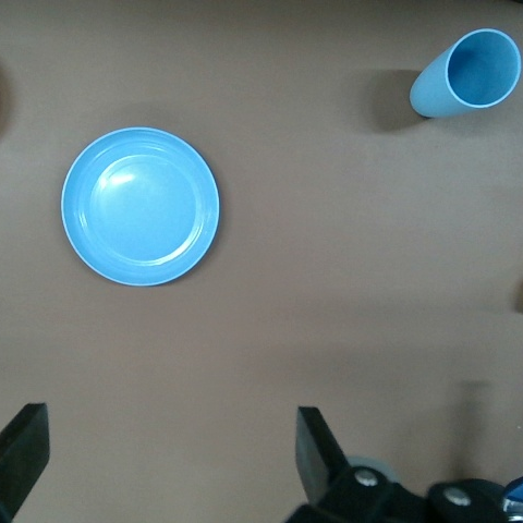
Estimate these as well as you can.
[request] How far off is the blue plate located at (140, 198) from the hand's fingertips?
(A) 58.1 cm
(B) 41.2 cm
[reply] (B) 41.2 cm
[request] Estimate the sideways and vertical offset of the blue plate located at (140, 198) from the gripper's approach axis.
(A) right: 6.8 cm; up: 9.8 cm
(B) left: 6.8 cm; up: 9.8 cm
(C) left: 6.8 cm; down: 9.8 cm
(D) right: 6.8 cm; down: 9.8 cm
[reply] (B) left: 6.8 cm; up: 9.8 cm
